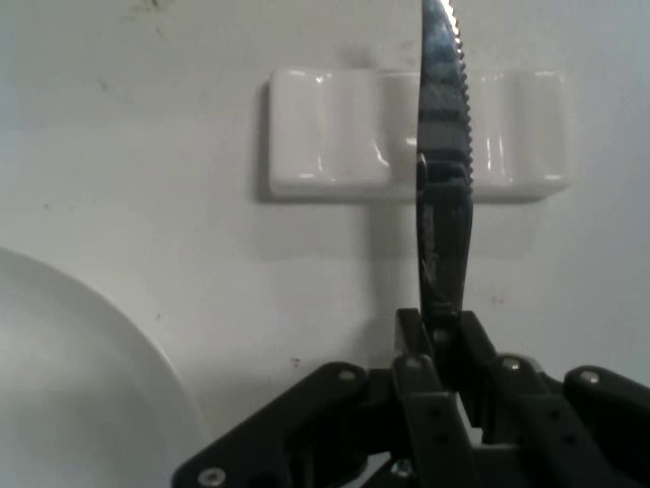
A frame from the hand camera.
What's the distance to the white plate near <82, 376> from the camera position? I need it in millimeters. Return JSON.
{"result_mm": 210}
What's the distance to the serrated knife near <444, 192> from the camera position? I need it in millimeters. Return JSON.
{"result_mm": 173}
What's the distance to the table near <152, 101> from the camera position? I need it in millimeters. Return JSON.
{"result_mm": 221}
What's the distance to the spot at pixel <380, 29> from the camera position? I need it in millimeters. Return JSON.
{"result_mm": 227}
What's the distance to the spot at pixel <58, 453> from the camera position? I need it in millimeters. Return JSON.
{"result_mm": 212}
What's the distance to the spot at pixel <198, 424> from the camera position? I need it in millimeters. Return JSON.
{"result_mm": 199}
